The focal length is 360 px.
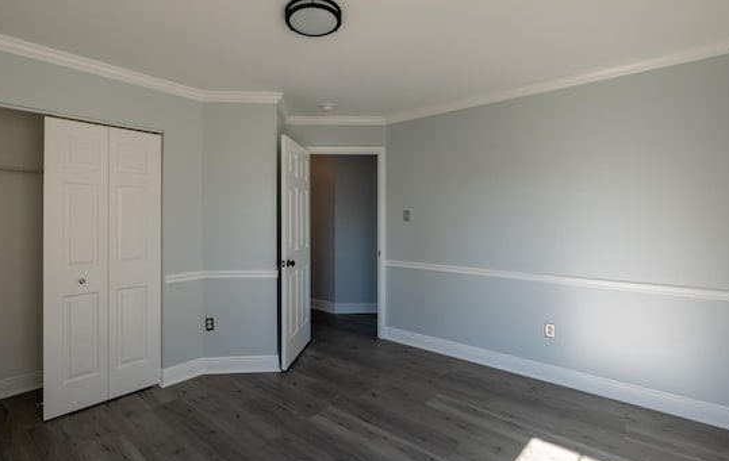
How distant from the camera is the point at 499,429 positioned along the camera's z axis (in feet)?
7.90

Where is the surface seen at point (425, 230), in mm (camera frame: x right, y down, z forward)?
(613, 0, 3788)

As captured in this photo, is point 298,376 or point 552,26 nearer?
point 552,26

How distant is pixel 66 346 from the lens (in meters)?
2.34

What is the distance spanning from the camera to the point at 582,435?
2373 mm

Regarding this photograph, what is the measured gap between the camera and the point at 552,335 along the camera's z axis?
3.12 metres

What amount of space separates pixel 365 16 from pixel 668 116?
2.25 m

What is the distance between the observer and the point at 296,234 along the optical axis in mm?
3464

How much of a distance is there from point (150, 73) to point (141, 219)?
1.13 meters

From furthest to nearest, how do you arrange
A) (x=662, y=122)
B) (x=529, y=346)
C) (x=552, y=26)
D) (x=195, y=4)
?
(x=529, y=346) → (x=662, y=122) → (x=552, y=26) → (x=195, y=4)

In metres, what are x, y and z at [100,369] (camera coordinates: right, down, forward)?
(-1.95, 1.03, 2.50)

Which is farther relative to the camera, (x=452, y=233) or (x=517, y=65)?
(x=452, y=233)

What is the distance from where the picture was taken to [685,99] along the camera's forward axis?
2.62 m

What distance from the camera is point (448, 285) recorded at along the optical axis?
3.65 metres

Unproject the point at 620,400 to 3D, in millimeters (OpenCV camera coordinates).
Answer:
(1889, 1272, 2832)

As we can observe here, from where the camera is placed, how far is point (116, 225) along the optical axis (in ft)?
8.43

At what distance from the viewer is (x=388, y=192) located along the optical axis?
4.04m

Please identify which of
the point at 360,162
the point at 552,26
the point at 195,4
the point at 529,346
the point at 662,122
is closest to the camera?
the point at 195,4

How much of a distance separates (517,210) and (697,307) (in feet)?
4.33

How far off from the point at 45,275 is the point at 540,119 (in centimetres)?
392

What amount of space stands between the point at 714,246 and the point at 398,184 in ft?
8.13

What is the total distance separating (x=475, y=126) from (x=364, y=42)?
62.6 inches
